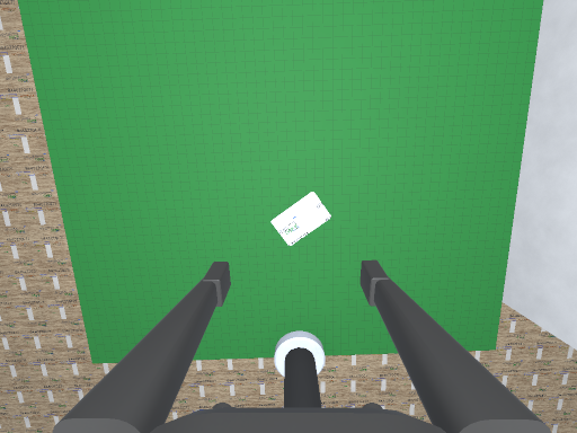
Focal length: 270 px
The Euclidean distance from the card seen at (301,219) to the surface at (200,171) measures seven inches.
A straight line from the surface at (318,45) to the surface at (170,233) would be fifteen inches long.
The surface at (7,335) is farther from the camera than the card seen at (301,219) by forty inches.
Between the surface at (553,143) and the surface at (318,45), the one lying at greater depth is the surface at (553,143).
